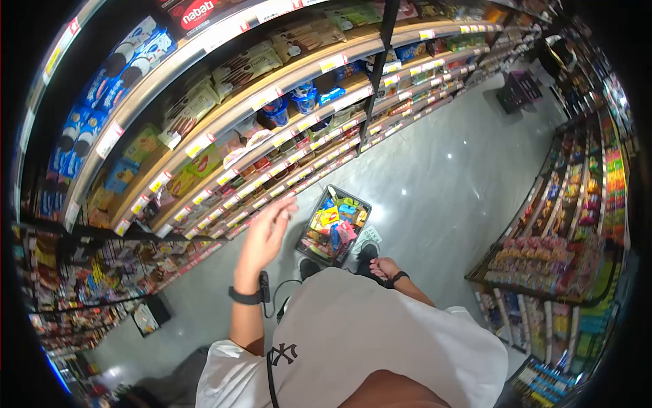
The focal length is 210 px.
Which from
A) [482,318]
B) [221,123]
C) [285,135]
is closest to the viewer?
[221,123]

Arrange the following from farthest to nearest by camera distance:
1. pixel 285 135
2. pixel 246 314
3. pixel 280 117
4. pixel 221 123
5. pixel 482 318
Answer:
pixel 482 318
pixel 285 135
pixel 280 117
pixel 221 123
pixel 246 314

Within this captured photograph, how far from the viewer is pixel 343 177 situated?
5.269 feet

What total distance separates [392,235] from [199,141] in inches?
56.08

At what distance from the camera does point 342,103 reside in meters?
0.78

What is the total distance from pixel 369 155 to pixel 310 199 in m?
0.59

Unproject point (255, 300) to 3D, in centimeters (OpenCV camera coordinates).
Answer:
(-13.7, 18.6, 35.6)

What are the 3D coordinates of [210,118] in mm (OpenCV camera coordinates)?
(-324, -236, 481)

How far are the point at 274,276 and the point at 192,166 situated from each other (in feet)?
3.49

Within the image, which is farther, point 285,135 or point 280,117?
point 285,135

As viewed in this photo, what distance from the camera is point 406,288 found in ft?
1.84

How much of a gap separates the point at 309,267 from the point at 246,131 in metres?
1.10

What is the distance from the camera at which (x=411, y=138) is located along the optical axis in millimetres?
1641

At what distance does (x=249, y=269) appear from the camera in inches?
13.62

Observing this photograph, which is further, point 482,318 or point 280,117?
point 482,318

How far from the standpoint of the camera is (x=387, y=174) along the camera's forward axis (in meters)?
1.62

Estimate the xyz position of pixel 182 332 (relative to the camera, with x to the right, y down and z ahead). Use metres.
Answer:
(-1.467, 1.319, 1.440)

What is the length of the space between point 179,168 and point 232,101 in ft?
0.87

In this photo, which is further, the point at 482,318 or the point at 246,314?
the point at 482,318

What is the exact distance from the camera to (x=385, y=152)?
163.1cm

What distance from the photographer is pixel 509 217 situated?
1.38 metres

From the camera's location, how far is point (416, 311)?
0.32 metres

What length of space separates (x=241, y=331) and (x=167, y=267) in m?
1.59
